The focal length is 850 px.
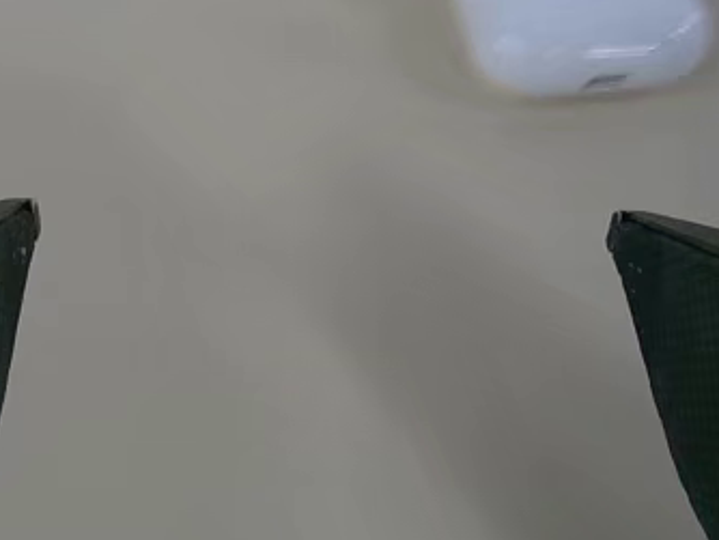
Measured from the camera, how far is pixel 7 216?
0.090 meters

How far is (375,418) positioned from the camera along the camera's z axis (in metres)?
0.127

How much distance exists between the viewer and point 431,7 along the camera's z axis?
18.3cm

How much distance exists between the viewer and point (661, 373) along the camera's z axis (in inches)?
3.76

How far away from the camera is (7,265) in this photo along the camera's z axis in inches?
3.50

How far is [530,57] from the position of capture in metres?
0.160

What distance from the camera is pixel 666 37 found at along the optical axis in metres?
0.162
